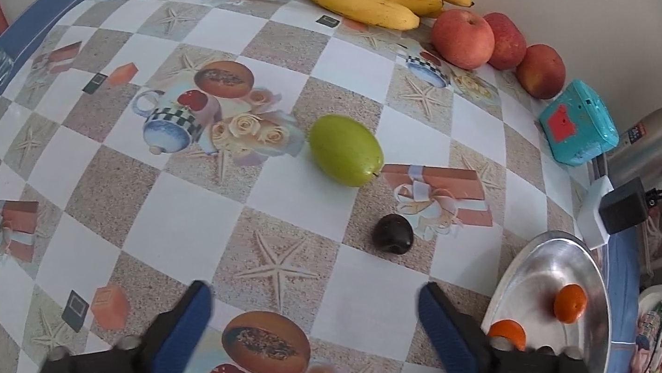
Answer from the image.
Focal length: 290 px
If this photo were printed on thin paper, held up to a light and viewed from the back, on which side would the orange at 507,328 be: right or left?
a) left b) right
a)
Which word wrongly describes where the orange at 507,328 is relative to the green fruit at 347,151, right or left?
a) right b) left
b)
